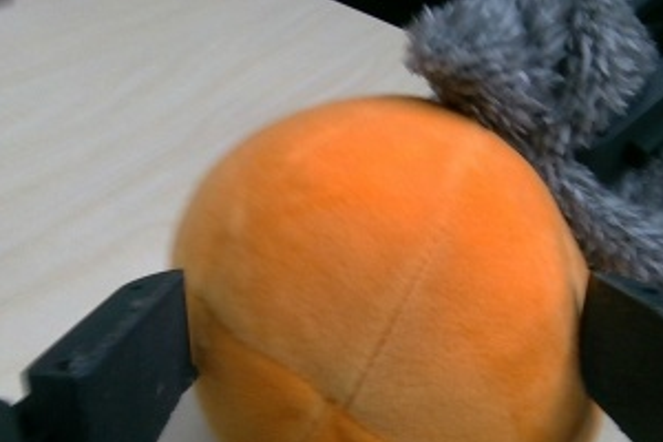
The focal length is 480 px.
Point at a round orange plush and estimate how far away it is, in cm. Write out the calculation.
Location: (376, 255)
Endpoints: (190, 320), (579, 307)
Size in pixels = sqrt((579 - 190)^2 + (320 - 307)^2) = 389 px
Real size: about 7.5 cm
Depth = focal length * real size / size in pixels = 480 * 7.5 / 389 = 9.3 cm
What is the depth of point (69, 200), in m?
0.233
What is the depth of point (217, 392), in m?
0.092
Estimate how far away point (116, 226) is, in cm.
22.7
